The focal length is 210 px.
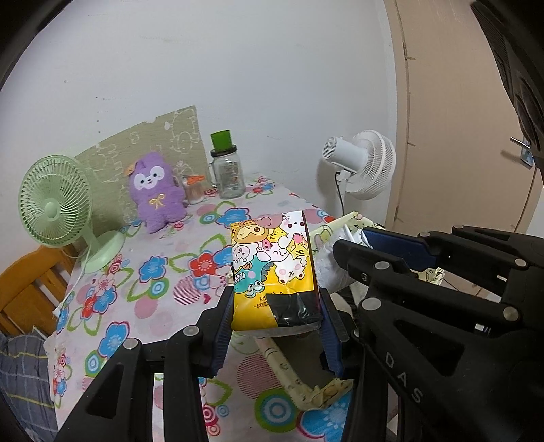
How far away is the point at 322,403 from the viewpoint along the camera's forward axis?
10.6cm

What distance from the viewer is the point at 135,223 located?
1.820 ft

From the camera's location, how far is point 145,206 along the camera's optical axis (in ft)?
1.53

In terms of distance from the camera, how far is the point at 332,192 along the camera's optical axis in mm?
985

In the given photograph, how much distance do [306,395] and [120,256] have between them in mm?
531

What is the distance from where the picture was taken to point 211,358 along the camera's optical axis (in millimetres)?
66

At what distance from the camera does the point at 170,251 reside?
42.1 centimetres

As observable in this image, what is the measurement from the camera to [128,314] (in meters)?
0.29

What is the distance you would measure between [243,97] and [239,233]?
2.079 feet

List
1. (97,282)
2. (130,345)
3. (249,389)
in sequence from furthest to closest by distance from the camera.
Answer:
(97,282)
(249,389)
(130,345)

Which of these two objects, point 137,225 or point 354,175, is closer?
point 137,225

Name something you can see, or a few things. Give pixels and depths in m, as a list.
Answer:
- floral table [163,272]: 0.373 m

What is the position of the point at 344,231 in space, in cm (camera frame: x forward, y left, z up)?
(13.5, -4.7, 0.4)

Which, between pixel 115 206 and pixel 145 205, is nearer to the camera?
pixel 145 205

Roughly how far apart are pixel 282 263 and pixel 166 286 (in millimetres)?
312

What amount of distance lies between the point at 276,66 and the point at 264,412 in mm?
872

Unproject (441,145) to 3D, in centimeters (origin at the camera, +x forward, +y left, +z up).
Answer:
(73.5, -85.0, 46.9)

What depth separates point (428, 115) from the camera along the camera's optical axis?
2.330 feet
